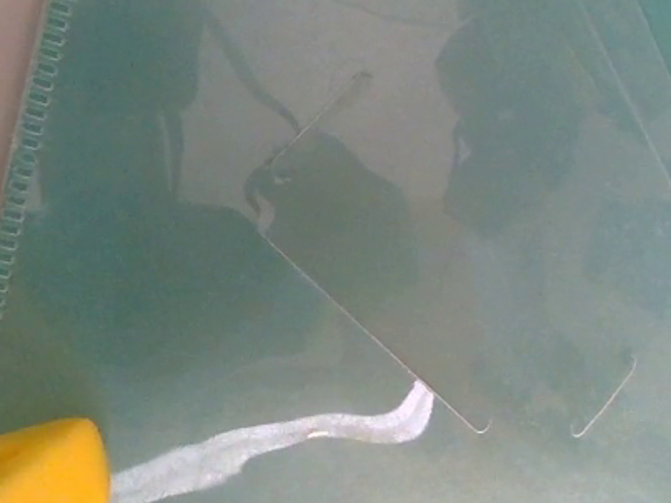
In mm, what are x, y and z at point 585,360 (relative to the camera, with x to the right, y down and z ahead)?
(54, 24, 141)

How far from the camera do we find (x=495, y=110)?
0.113 metres

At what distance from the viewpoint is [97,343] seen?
0.103 metres

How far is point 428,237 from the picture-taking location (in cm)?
11.7

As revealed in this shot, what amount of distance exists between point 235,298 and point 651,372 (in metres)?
0.101

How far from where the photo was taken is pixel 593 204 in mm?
127

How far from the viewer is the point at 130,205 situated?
0.322 ft

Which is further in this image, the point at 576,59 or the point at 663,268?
the point at 663,268

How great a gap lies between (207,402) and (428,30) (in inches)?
2.83

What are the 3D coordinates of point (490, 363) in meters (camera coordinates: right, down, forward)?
(0.031, 0.023, 0.132)

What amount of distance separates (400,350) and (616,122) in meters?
0.061

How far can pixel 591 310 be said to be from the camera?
0.137m

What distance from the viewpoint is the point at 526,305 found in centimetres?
13.0

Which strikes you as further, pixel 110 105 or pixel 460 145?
pixel 460 145

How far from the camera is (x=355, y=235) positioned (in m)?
0.112

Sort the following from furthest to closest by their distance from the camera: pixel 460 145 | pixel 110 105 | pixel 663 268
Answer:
pixel 663 268
pixel 460 145
pixel 110 105

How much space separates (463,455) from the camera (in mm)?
138

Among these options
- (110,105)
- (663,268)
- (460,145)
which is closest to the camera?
(110,105)

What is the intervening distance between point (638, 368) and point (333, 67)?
101mm

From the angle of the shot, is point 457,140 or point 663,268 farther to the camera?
point 663,268

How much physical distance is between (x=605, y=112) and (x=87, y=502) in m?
0.109

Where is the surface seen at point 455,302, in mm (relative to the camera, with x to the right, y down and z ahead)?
(23, 10, 124)

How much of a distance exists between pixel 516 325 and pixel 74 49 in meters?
0.093
